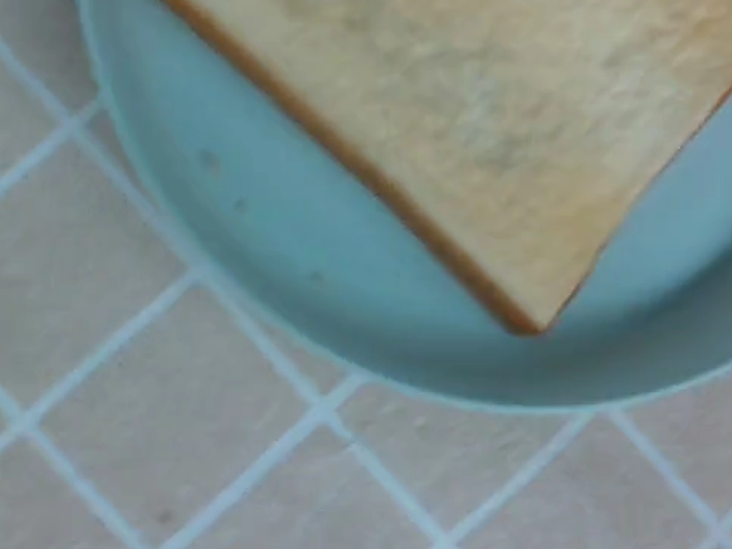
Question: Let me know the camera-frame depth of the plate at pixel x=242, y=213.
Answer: approx. 0.285 metres

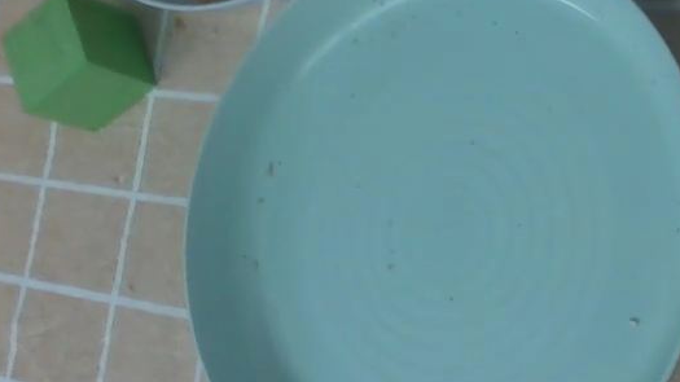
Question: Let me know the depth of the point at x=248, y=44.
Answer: approx. 0.436 metres

